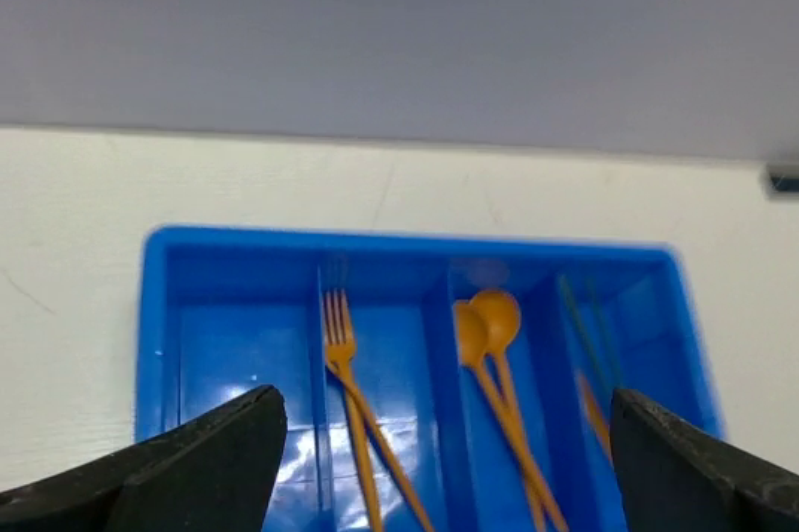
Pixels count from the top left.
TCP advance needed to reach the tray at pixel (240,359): 0.14m
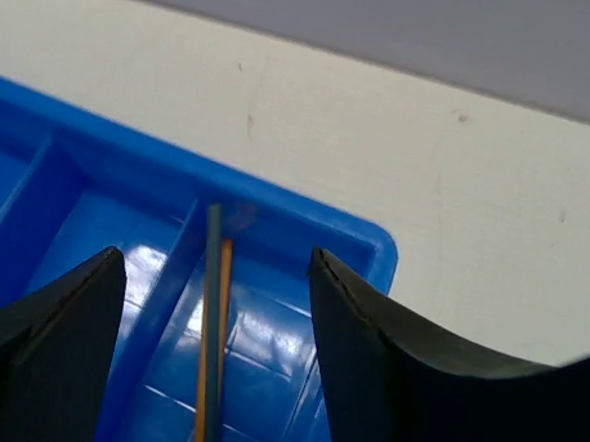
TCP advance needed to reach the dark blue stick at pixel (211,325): 0.03m
